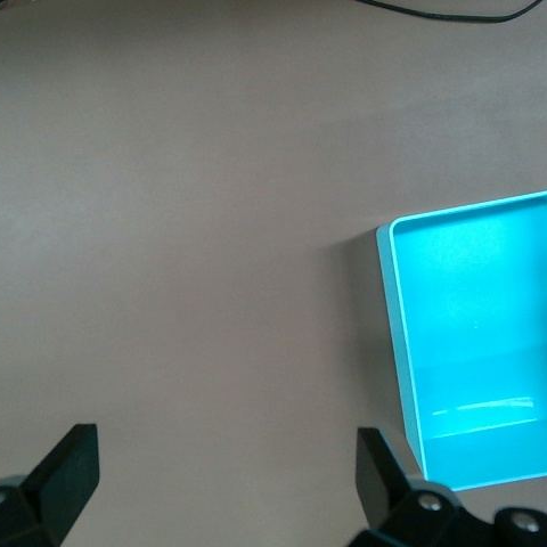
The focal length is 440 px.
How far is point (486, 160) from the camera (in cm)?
55.8
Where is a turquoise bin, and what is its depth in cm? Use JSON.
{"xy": [504, 299], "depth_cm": 58.2}
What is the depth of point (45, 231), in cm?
57.6
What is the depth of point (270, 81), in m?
0.550
